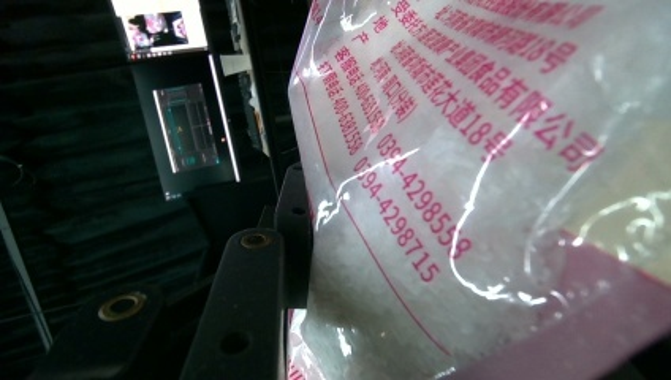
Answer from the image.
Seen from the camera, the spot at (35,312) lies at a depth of two hundred six centimetres.
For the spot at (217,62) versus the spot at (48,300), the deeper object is the spot at (48,300).
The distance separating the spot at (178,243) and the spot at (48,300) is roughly eighty-five centimetres.
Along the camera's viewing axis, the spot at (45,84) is one hundred eighty-two centimetres out.
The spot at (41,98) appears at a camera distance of one hundred eighty-three centimetres.
